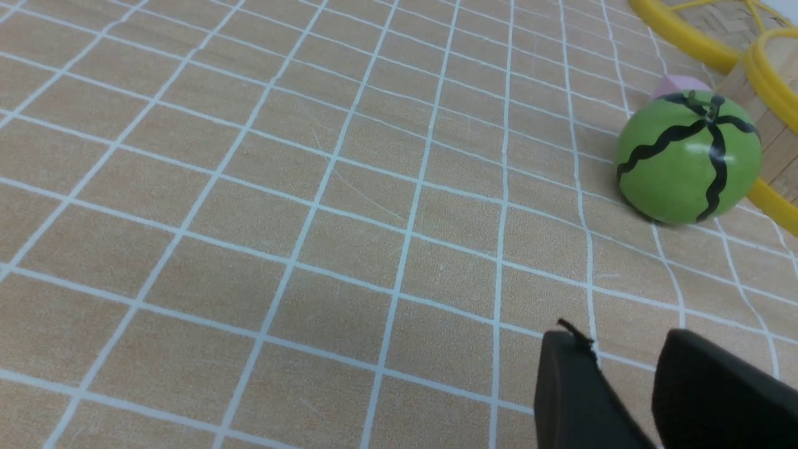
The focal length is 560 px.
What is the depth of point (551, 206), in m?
0.320
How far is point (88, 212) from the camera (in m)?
0.232
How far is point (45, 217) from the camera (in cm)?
22.4
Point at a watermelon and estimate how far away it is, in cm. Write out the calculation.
Position in the image: (688, 158)
Endpoints: (668, 94), (706, 218)
Span in the image = √((706 − 668)² + (218 − 94)²) = 130 px
True span ≈ 7.1 cm
Depth = focal length × true span / span in the image = 560 × 7.1 / 130 = 30.6 cm
